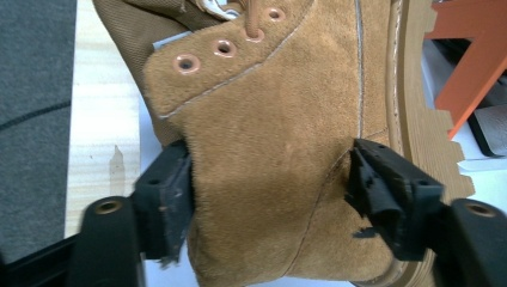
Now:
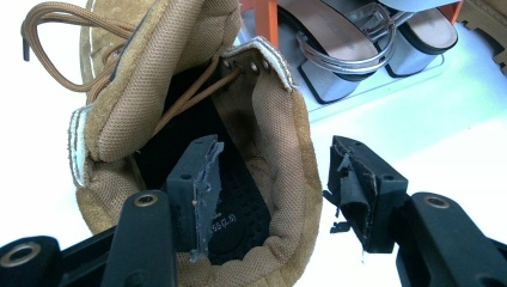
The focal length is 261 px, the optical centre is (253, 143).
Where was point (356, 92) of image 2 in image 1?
out of view
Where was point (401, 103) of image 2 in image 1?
out of view
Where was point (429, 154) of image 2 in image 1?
out of view
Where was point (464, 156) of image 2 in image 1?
out of view
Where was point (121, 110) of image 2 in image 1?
moved
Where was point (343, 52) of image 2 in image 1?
out of view
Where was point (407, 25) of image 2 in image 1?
out of view
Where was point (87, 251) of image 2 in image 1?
on the gripper
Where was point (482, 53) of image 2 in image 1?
out of view
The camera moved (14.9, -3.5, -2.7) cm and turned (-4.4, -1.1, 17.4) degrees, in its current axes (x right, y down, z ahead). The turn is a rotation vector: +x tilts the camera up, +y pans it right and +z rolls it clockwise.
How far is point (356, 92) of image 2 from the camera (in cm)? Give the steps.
Same point in image 1: out of view, so can't triangulate
Depth ≈ 28.2 cm
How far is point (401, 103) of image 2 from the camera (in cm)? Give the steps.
Same point in image 1: out of view, so can't triangulate
Depth ≈ 30.1 cm
